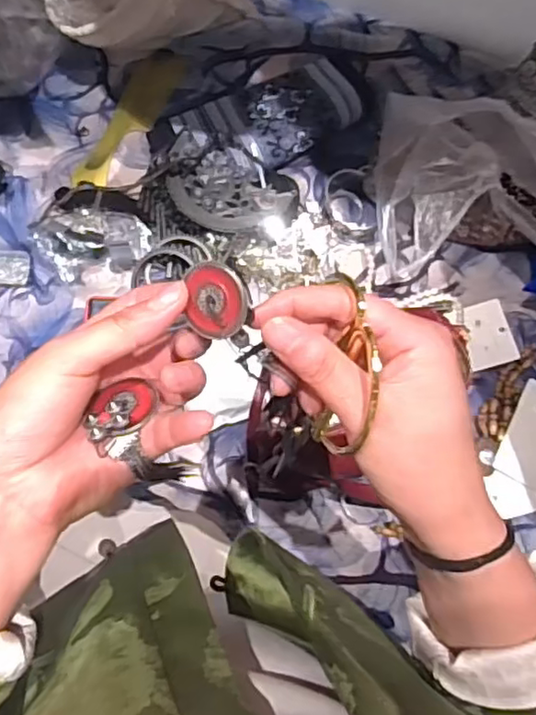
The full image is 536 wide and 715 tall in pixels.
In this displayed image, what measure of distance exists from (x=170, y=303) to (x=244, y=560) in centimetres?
21.2

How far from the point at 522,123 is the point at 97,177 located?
41.6 cm

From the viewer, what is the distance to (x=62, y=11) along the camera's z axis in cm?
58.3

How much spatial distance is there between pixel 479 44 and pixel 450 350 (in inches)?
23.27

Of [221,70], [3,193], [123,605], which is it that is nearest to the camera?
[123,605]

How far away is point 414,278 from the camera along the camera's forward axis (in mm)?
685

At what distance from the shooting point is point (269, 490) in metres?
0.61

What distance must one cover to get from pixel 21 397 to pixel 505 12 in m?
0.68

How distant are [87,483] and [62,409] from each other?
3.4cm

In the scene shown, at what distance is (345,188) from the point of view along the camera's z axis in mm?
688

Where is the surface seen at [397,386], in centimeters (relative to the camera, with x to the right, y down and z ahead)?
(5.1, 1.1, 26.6)

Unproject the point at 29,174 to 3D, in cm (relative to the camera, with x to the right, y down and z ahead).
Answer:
(-26.0, -19.9, 65.2)

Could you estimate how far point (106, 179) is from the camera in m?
0.67

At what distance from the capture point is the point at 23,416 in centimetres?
24.8

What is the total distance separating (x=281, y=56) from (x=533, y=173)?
32.4 centimetres

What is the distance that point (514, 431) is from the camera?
643 mm

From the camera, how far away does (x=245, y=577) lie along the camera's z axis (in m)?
0.41

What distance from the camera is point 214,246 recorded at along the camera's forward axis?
0.63 metres

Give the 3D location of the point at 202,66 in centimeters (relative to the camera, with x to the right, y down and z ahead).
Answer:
(-7.9, -33.9, 71.2)

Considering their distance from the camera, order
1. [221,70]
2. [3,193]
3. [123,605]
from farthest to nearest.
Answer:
1. [221,70]
2. [3,193]
3. [123,605]

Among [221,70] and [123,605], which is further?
[221,70]
